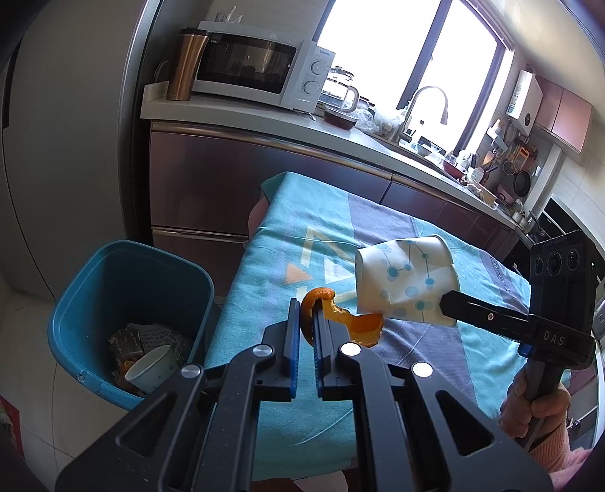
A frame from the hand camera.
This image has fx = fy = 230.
From the camera, how far is the surface at (260, 69)? Estimated at 21.3 inches.
Measure how far the surface at (427, 348) and the surface at (129, 338) are from each other. The distance is about 16.2 inches.
What's the distance to the surface at (315, 421) from the camera position? Roughly 5.4 inches from the viewpoint.
Is the surface at (362, 232) further back in the scene than the surface at (484, 164)? no
Looking at this photo, what's the depth of the surface at (249, 182)? Depth: 23.4 inches.
